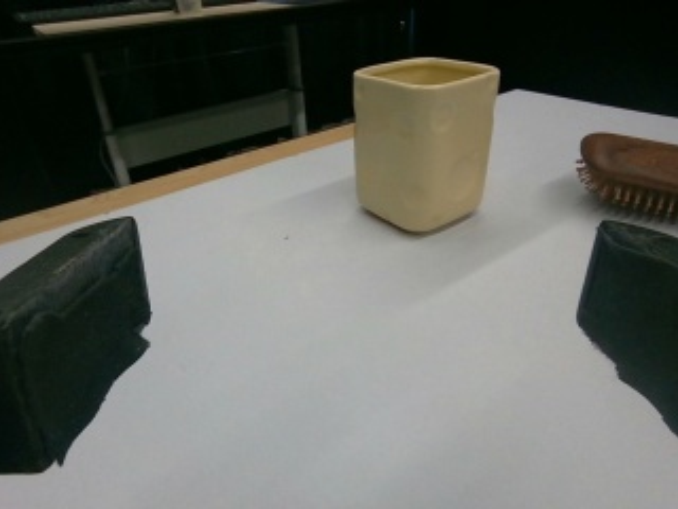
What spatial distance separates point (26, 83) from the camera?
1.407 m

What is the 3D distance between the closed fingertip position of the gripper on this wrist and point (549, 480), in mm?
139

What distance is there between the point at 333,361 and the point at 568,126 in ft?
1.514

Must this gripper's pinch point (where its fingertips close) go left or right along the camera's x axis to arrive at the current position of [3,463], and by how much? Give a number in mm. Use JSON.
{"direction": "left", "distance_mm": 55}

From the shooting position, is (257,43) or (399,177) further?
(257,43)

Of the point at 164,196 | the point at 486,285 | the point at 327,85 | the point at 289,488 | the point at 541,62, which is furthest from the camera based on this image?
the point at 327,85

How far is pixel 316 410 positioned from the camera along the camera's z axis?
0.218 m

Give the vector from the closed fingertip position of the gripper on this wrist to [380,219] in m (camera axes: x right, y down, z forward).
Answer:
(0.025, -0.030, 0.262)

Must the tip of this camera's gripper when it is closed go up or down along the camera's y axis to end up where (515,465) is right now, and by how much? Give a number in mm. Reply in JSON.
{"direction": "down", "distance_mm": 86}

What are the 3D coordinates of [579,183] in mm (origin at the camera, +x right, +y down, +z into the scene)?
(216, -64, 417)

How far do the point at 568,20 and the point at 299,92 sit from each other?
3.728 feet

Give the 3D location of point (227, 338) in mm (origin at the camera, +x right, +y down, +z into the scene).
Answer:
(-64, 48, 262)

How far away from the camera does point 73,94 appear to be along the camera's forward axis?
150.2 centimetres

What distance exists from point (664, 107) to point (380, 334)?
0.811 metres

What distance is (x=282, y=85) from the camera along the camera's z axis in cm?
212.0

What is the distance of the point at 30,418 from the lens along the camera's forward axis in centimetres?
6.3

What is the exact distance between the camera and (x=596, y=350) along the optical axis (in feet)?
0.800

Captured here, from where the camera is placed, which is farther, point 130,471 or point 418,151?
point 418,151

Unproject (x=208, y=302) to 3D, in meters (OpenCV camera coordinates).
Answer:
(-0.083, 0.030, 0.291)

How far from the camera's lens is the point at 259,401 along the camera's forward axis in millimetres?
223

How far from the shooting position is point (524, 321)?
0.266 metres

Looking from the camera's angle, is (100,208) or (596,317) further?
(100,208)

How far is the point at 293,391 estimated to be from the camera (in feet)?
0.748

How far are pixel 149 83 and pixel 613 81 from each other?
1.727 metres

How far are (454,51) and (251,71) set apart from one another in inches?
43.11

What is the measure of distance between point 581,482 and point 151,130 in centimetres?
172.4

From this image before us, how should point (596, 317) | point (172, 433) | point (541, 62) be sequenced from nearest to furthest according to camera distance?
point (596, 317) < point (172, 433) < point (541, 62)
